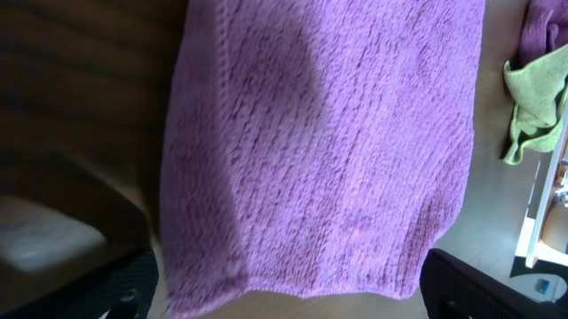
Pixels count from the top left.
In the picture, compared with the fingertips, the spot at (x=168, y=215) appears higher.
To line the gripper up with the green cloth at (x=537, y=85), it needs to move 31.3 centimetres right.
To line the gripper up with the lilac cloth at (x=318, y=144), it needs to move 1.7 centimetres right.
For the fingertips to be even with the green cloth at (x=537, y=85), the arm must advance 29.0 centimetres.
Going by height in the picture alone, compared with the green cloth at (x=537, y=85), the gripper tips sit lower.
